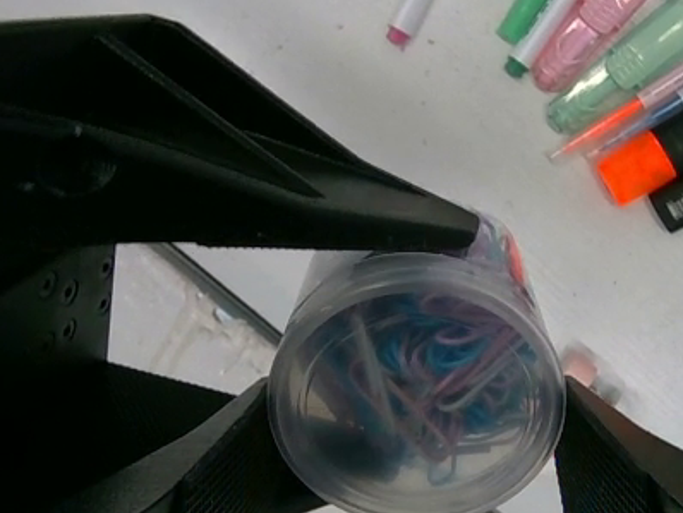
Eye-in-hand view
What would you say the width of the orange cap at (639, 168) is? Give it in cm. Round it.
about 3 centimeters
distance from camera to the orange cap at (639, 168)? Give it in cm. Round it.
about 34 centimeters
